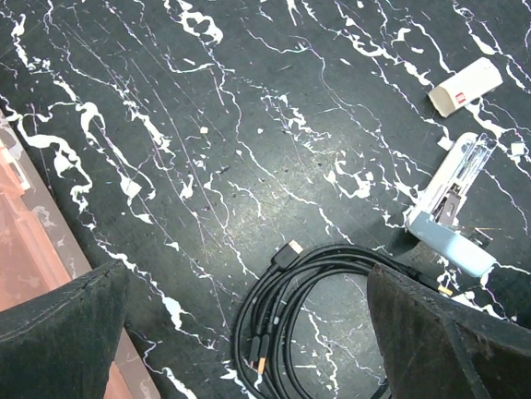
Is the target, the stapler seen at (449, 195), left or right of where the fingers are? Answer: right
How much more must the gripper move forward for its fingers to be level with the stapler seen at (449, 195)? Give it in inches. Number only. Answer: 5.6
